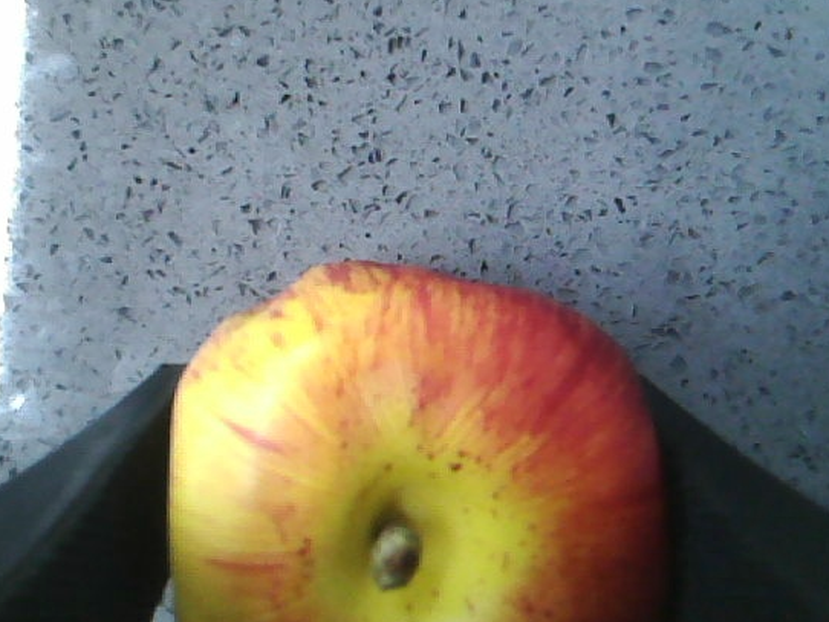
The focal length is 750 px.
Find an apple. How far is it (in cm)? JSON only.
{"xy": [418, 447], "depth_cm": 8.7}
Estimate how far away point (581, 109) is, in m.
0.154
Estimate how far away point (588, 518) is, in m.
0.088
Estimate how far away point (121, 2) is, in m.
0.152
